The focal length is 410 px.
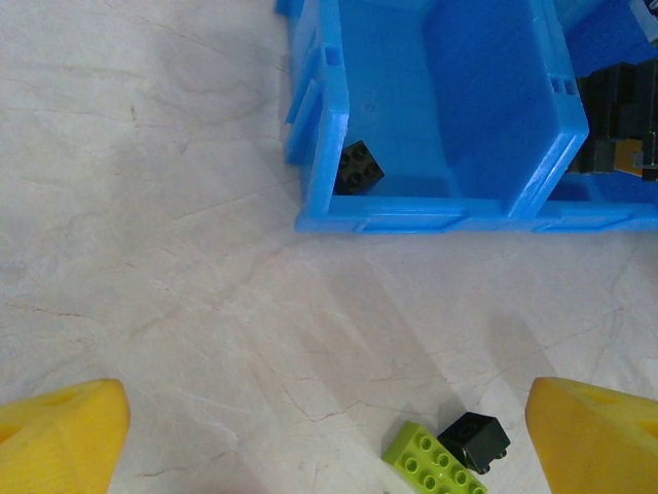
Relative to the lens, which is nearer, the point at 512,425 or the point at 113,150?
the point at 113,150

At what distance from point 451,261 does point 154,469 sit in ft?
0.812

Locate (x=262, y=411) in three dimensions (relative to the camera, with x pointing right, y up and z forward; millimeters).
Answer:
(-38, -102, 253)

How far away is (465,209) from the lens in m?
0.268

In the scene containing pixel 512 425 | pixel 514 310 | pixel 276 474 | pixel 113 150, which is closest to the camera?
pixel 276 474

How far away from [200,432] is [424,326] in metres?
0.168

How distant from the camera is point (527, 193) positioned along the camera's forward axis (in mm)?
262

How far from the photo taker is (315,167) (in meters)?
0.214

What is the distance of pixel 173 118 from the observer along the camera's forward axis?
0.936 ft

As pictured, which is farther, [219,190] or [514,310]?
[514,310]

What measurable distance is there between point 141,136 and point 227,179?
65mm

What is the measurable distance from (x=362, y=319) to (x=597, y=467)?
0.715 ft

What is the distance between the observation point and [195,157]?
28.3 centimetres

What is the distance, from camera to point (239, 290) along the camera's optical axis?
26.8 cm

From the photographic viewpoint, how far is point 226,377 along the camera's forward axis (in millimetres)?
253

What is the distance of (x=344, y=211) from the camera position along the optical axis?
0.790ft

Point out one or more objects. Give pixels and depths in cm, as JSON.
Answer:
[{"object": "loose lime brick", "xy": [432, 461], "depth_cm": 25.5}, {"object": "binned black cube", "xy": [357, 167], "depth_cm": 29.2}, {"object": "loose black cube", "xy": [475, 440], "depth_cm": 25.5}]

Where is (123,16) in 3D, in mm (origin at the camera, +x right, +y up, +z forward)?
(-147, 170, 294)
